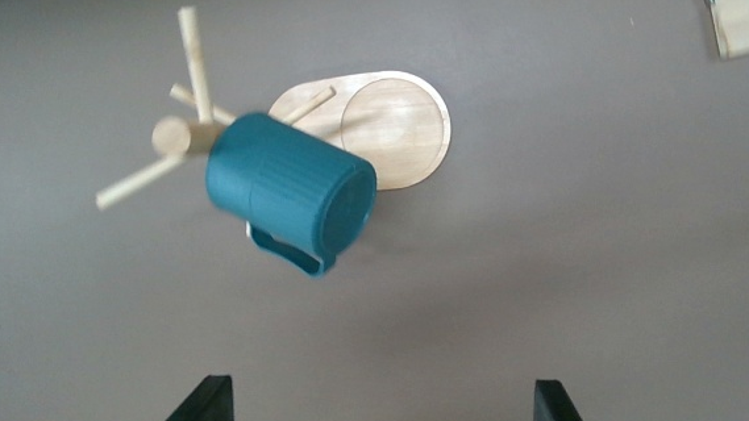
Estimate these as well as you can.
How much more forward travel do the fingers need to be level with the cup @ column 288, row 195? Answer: 18.9 cm
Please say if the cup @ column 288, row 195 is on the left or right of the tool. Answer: left
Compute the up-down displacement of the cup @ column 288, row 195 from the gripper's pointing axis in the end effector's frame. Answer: up by 4.5 cm
